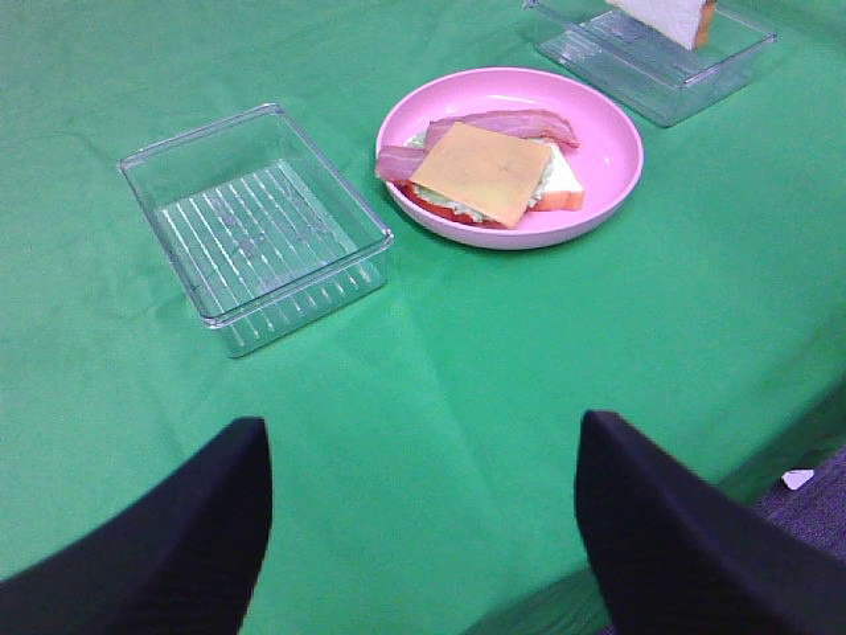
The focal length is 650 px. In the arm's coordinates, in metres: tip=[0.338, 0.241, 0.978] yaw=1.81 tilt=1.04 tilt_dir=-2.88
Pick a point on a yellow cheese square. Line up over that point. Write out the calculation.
Yellow cheese square: pixel (489, 171)
Going straight down, the gripper lands: below the picture
Error right in the picture ≈ 0.051 m
Error up in the picture ≈ 0.329 m
Picture right, in the arm's axes = (cos(yaw), sin(yaw)) = (cos(1.81), sin(1.81)) = (-0.237, 0.972)
Picture up, in the arm's axes = (-sin(yaw), cos(yaw)) = (-0.972, -0.237)
Move = error right · picture right + error up · picture up = 0.051 · (-0.237, 0.972) + 0.329 · (-0.972, -0.237) = (-0.332, -0.028) m
New position = tip + move = (0.338, 0.241) + (-0.332, -0.028) = (0.006, 0.213) m
Length of the move = √((-0.332)² + (-0.028)²) = 0.333 m
Lined up to begin with (within 0.02 m)? 0.333 ≥ 0.02, so no
